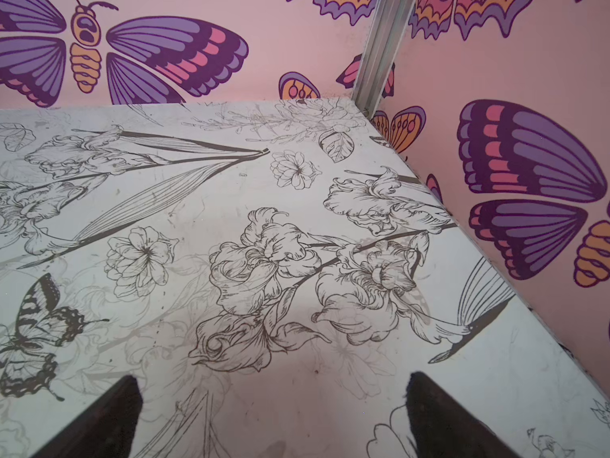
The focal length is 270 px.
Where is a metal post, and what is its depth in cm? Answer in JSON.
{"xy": [379, 46], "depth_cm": 40.3}
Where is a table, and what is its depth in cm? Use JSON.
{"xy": [185, 200], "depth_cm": 26.3}
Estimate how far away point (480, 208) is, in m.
0.307
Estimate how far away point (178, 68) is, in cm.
38.0
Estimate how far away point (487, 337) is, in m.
0.200
